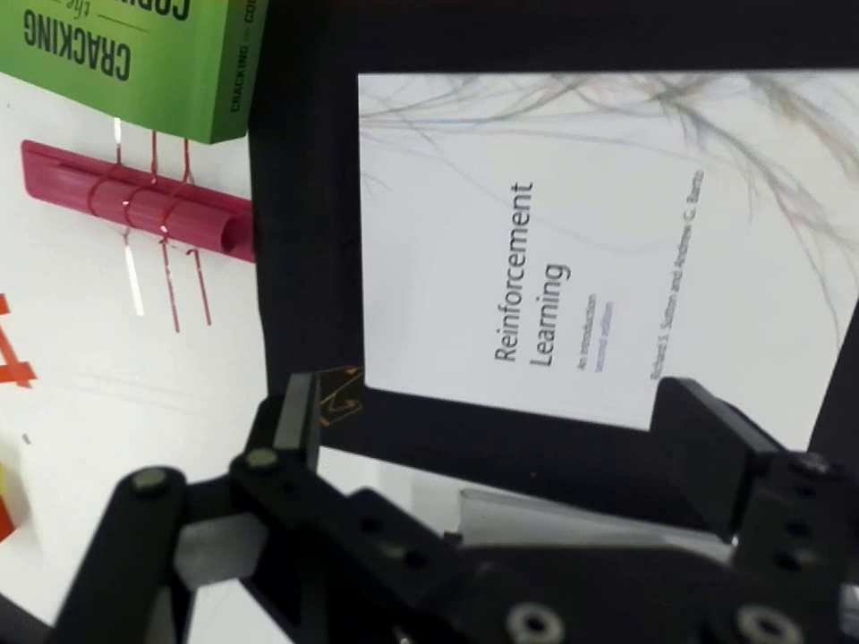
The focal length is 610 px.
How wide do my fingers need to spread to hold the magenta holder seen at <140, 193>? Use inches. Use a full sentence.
The physical width of the magenta holder seen at <140, 193> comes out to 1.6 in.

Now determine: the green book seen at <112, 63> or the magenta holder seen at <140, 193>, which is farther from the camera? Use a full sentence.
Between the magenta holder seen at <140, 193> and the green book seen at <112, 63>, the one that lies farther from the camera is the magenta holder.

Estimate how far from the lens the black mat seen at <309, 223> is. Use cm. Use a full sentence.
The estimated depth of the black mat seen at <309, 223> from the camera is 39.4 cm.

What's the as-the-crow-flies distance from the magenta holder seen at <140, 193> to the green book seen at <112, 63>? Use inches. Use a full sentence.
A string stretched from the magenta holder seen at <140, 193> to the green book seen at <112, 63> would measure 3.8 in.

